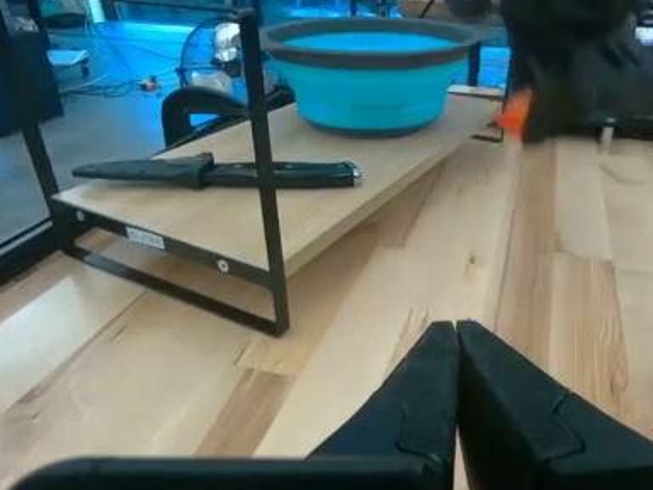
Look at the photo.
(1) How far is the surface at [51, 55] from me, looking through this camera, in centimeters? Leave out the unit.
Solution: 392.5
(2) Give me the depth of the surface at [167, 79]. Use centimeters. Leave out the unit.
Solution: 376.2
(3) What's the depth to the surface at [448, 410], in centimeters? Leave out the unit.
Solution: 6.7
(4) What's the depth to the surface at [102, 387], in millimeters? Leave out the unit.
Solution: 311
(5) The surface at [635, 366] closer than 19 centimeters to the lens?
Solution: No.
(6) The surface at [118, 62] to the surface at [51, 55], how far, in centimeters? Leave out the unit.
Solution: 42.1
